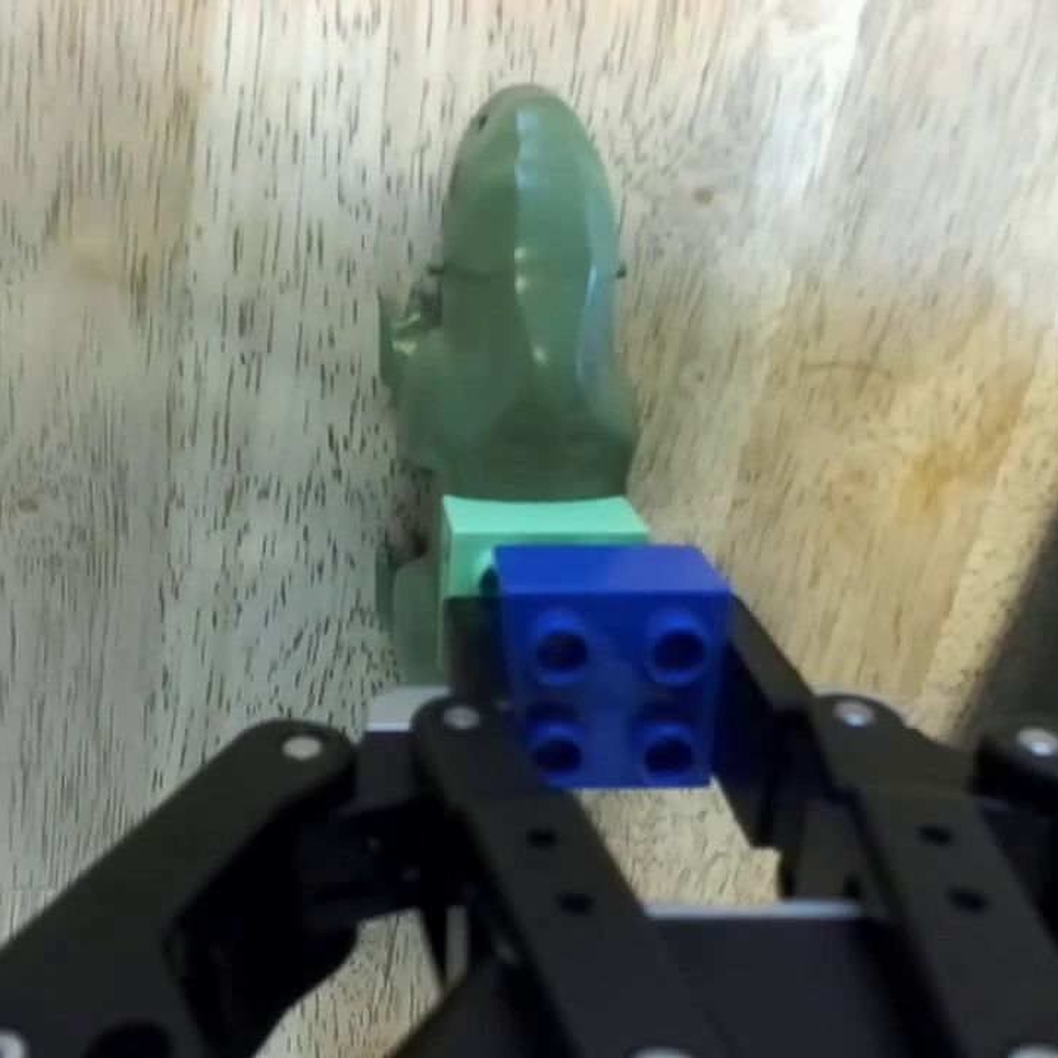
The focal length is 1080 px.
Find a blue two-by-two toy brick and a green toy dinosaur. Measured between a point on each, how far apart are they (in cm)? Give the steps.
Blue two-by-two toy brick: at (614, 612), depth ≈ 14.8 cm
Green toy dinosaur: at (504, 376), depth ≈ 18.3 cm
Gap in the image plane ≈ 3.9 cm
Depth gap = 18.3 − 14.8 = 3.5 cm
Total distance = √(gap in the image plane² + depth gap²) = √(3.9² + 3.5²) = 5.2 cm
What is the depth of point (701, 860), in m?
0.291
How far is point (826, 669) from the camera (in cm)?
27.3
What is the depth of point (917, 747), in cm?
12.2
